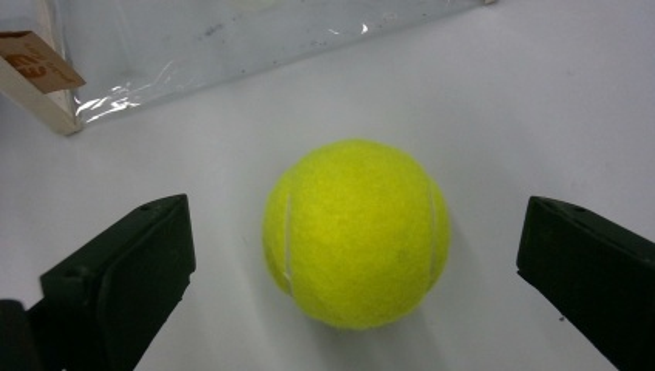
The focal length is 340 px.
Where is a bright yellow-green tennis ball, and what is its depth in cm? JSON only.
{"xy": [356, 232], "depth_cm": 9.3}
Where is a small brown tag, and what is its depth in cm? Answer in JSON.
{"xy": [39, 61], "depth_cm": 13.4}
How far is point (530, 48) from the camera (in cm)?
18.1
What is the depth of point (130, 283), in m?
0.063
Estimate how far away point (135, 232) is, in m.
0.067
